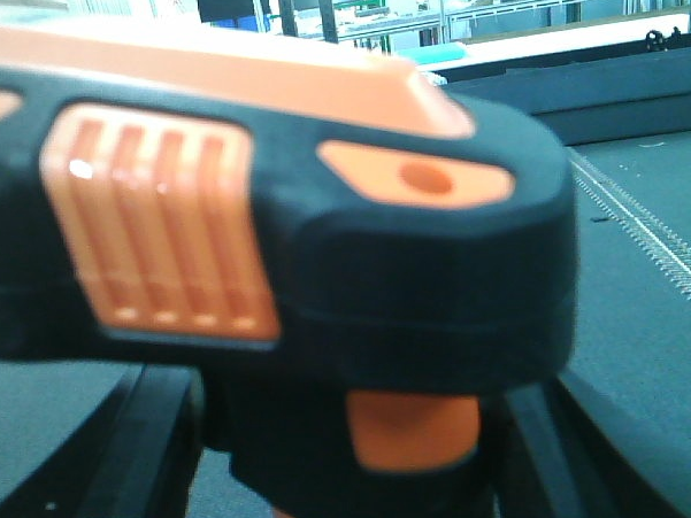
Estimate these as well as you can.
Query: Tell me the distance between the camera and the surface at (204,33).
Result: 7.1 cm.
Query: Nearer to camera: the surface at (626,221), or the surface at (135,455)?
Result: The surface at (135,455).
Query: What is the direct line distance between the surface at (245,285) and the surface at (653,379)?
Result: 26.3 cm.
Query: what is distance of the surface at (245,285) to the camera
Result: 6.3 cm.
